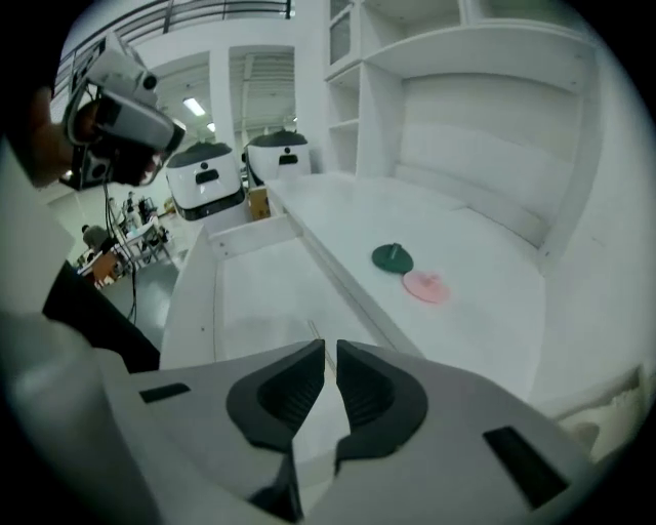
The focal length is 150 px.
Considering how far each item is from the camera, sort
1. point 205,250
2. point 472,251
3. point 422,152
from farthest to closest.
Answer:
point 422,152 > point 205,250 > point 472,251

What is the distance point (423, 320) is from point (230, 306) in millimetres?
353

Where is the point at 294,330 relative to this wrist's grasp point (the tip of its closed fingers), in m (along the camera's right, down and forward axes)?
(-0.056, 0.067, 0.154)

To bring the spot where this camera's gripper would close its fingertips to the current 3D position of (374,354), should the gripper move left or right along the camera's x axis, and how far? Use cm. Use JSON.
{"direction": "right", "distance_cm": 3.3}

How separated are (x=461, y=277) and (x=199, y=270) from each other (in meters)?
0.473

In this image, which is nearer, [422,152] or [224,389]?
[224,389]

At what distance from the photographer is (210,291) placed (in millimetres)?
301

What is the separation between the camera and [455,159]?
1.378ft

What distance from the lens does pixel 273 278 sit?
14.23 inches

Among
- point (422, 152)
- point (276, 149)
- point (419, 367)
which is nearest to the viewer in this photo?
point (419, 367)

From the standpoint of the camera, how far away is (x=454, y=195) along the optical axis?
1.546 feet

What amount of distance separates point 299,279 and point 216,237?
279 millimetres

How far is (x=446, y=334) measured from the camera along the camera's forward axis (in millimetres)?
119

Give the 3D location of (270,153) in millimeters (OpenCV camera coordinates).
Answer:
(-484, -892, 1046)

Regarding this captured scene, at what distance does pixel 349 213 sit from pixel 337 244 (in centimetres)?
12.5

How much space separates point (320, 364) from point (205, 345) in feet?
0.789

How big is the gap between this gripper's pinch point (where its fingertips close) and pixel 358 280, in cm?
8.6

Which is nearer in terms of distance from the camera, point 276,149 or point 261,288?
point 261,288

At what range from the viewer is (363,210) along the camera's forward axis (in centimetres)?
34.0

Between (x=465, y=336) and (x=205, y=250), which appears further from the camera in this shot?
(x=205, y=250)

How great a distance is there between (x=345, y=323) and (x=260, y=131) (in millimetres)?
6842

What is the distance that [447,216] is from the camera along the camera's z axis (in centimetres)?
33.9

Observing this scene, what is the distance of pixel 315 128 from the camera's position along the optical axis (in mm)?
1200

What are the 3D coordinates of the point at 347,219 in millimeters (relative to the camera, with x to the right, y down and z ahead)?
(36, -87, 300)

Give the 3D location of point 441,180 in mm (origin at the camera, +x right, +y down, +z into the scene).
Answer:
(449, -334, 500)

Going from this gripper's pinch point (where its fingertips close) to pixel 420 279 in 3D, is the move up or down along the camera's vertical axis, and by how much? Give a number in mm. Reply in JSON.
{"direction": "up", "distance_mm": 34}

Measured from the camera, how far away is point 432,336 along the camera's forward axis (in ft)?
0.394
